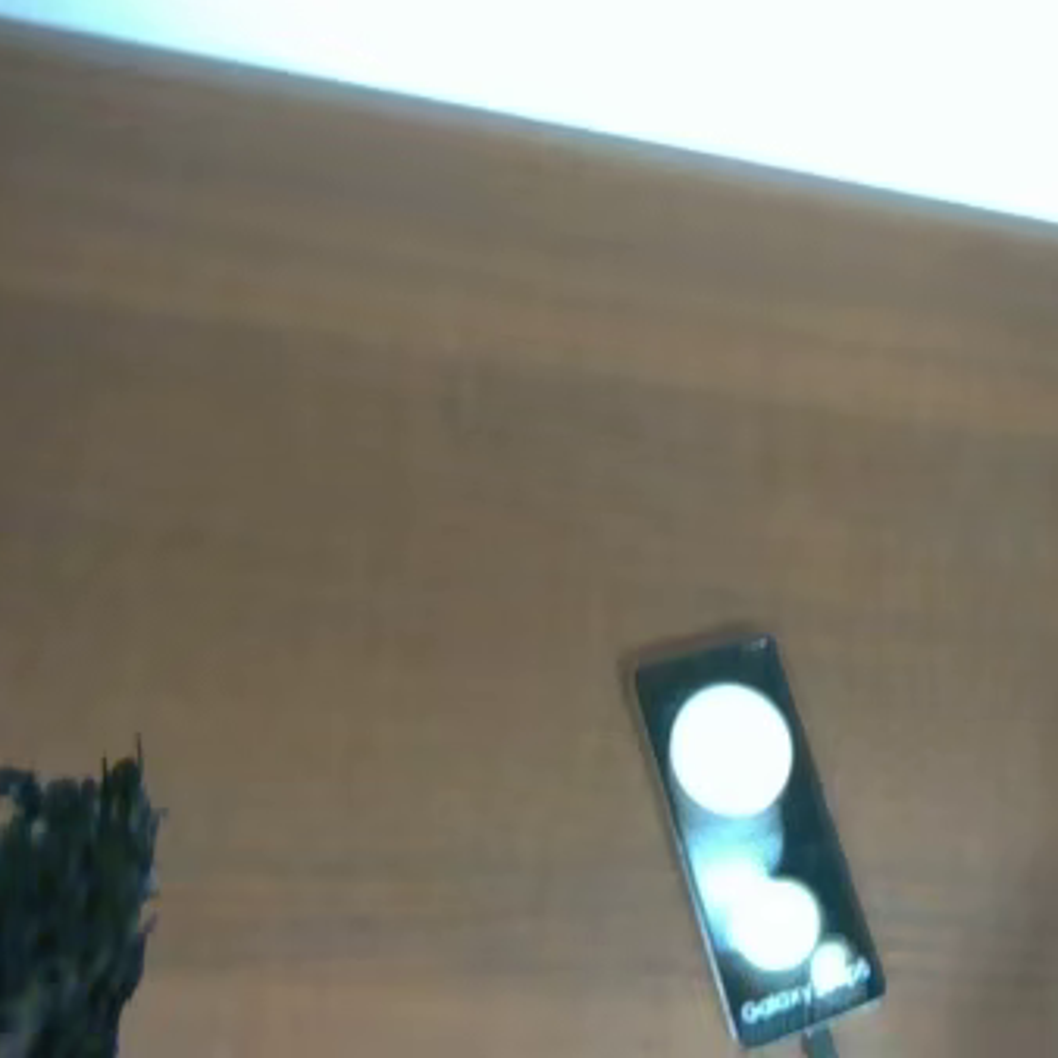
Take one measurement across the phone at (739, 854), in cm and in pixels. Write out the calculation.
Real size: about 7.2 cm
Edges: (682, 874), (834, 824)
Size in pixels = sqrt((834 - 682)^2 + (874 - 824)^2) = 160 px
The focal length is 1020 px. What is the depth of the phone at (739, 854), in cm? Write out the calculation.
Distance = focal length * real size / size in pixels = 1020 * 7.2 / 160 = 45.9 cm
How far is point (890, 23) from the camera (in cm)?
48.2
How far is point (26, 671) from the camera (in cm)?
40.3
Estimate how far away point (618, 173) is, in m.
0.55
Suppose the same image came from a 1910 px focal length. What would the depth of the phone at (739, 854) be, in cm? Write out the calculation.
Distance = focal length * real size / size in pixels = 1910 * 7.2 / 160 = 86.0 cm
